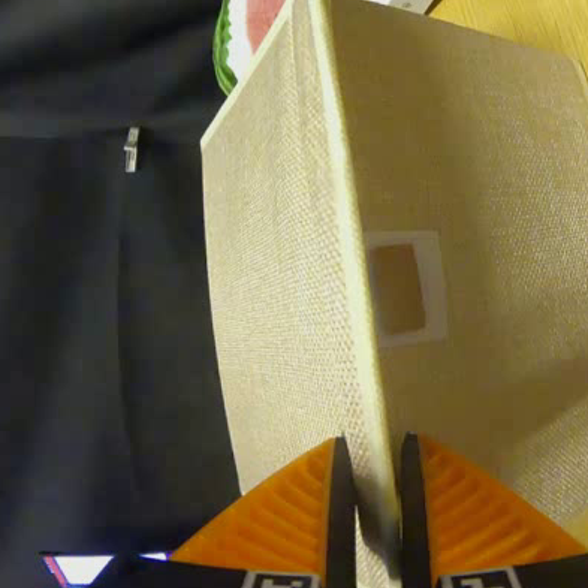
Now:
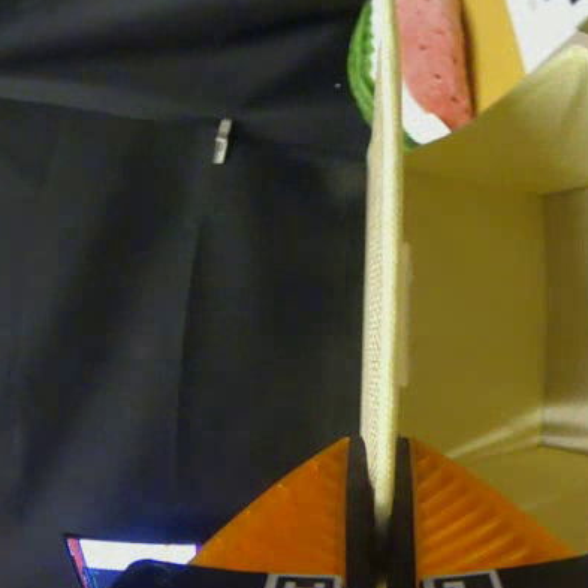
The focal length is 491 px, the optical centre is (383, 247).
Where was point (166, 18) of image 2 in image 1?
[57, 36]
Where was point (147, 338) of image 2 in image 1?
[85, 354]
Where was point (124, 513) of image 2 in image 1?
[94, 527]
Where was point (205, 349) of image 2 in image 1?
[142, 358]
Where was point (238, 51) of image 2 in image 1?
[130, 59]
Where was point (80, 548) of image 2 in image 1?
[57, 565]
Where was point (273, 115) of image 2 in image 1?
[180, 117]
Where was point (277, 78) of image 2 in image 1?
[176, 80]
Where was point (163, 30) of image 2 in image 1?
[56, 48]
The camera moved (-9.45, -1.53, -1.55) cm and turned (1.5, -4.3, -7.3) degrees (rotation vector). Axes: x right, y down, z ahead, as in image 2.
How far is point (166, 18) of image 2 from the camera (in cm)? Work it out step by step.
Match in image 1: (57, 36)
Lens distortion: too large to triangulate
Depth ~ 77.4 cm
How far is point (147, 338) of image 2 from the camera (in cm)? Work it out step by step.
Match in image 1: (85, 354)
Lens distortion: too large to triangulate
Depth ~ 93.9 cm
